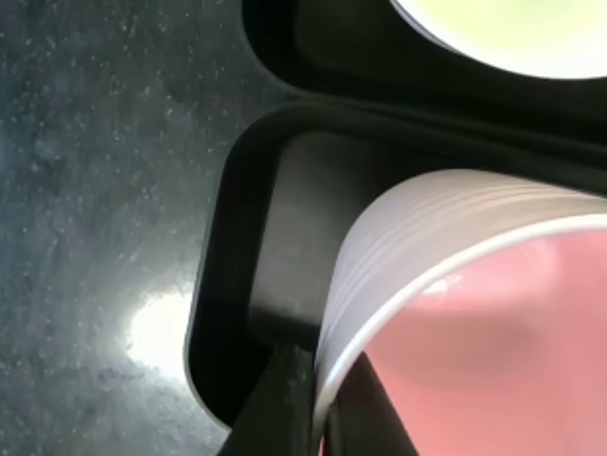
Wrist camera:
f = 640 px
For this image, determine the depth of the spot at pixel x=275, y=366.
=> 9.2 cm
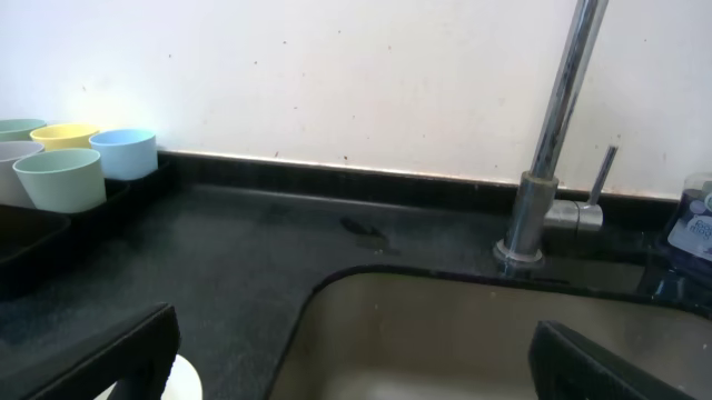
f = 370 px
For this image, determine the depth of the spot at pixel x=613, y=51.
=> 41.7 cm
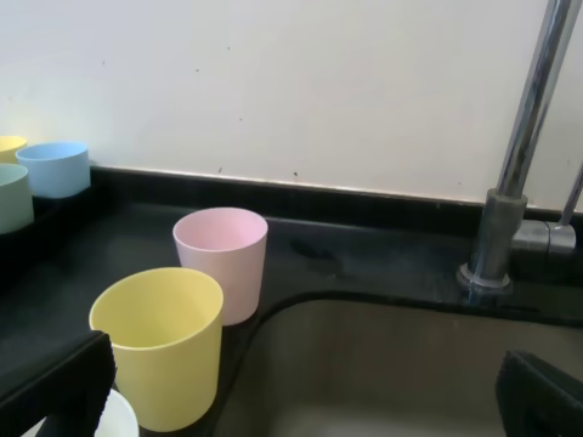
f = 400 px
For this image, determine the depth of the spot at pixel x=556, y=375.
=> 7.7 cm
